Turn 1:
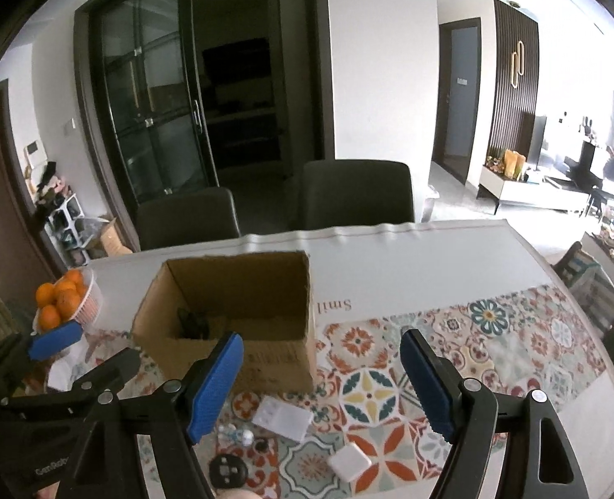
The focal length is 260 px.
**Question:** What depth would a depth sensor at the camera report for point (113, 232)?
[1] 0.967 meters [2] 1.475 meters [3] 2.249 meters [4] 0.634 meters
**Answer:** [2]

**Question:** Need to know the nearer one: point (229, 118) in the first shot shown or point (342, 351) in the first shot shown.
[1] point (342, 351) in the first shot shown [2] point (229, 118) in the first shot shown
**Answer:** [1]

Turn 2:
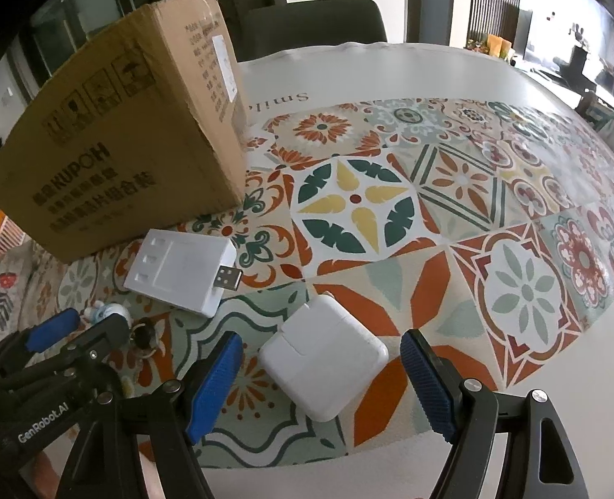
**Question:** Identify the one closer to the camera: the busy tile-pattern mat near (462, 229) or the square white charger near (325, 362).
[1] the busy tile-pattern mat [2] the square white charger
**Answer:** [2]

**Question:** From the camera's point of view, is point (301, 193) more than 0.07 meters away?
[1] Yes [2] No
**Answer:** [1]

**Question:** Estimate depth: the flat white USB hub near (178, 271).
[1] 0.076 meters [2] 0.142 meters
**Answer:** [2]

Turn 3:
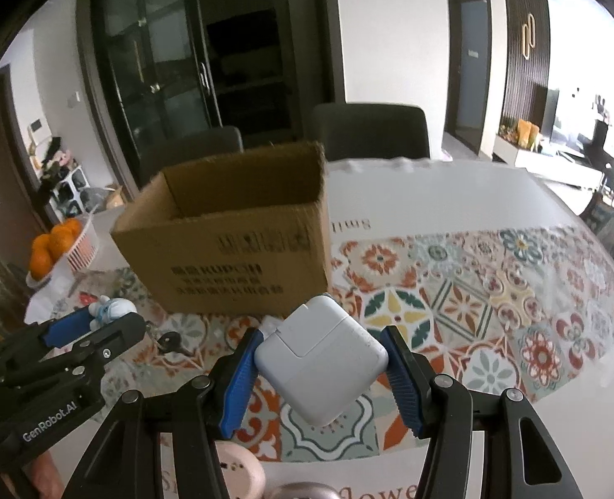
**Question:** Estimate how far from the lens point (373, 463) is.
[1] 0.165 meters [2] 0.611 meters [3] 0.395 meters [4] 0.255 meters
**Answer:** [1]

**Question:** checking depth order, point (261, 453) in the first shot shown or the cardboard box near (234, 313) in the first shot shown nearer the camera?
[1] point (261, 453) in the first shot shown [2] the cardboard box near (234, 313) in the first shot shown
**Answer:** [1]

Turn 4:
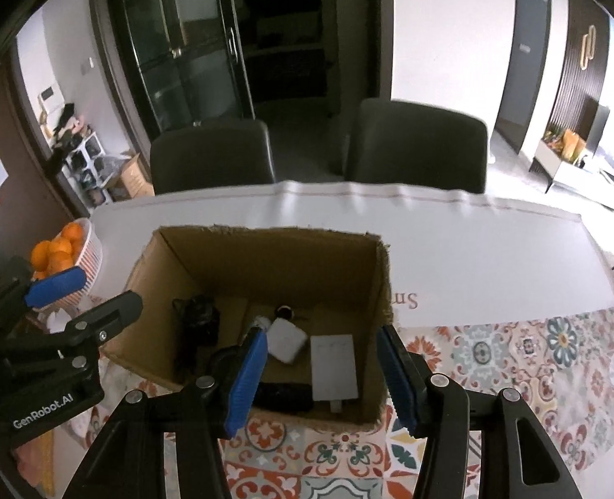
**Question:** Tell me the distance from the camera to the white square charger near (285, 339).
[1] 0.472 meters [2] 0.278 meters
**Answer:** [2]

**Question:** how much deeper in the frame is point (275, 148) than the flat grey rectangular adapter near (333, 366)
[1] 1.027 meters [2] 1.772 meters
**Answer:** [2]

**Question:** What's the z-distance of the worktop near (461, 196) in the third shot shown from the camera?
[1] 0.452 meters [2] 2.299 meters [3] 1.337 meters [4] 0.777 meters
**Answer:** [1]

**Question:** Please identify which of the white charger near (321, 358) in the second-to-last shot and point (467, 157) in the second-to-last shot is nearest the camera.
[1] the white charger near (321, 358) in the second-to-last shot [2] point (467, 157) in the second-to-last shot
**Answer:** [1]

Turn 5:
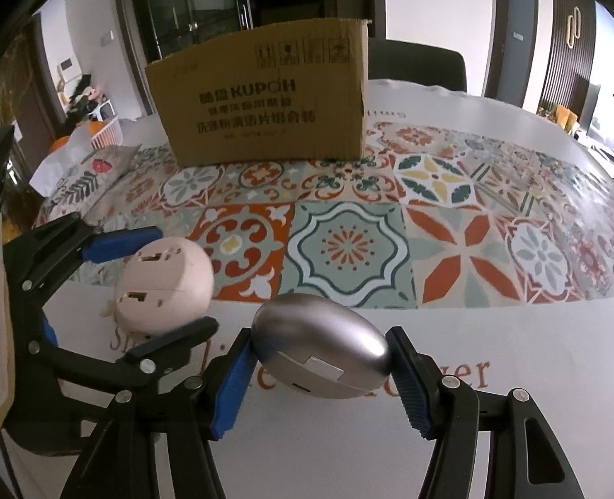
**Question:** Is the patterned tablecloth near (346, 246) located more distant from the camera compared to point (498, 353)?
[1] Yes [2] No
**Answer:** [1]

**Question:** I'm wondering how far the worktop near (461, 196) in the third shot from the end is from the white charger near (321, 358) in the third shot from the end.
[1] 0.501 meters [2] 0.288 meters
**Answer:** [1]

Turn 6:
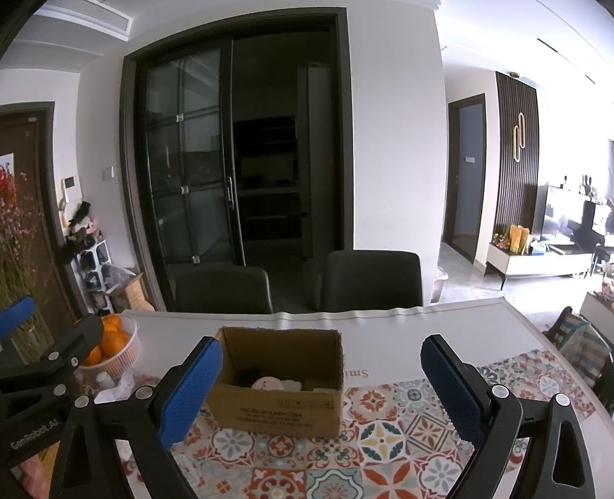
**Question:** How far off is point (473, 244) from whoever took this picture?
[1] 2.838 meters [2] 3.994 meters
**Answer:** [1]

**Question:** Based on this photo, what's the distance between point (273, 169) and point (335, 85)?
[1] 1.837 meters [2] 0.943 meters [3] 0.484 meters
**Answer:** [1]

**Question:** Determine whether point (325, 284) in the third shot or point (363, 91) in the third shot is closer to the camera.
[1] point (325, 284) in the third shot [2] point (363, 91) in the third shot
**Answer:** [1]

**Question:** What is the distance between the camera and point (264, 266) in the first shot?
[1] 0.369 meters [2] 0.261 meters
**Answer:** [1]

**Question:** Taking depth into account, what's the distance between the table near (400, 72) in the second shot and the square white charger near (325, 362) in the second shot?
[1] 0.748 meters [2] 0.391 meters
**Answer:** [2]

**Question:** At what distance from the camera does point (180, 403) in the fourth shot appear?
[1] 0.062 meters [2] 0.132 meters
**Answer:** [1]

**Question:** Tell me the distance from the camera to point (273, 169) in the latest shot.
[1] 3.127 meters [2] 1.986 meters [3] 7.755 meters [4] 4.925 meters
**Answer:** [1]

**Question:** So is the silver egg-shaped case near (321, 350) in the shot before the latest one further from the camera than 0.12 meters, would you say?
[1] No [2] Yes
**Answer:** [1]

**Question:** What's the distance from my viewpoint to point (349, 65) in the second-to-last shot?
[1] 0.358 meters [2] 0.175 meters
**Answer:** [2]

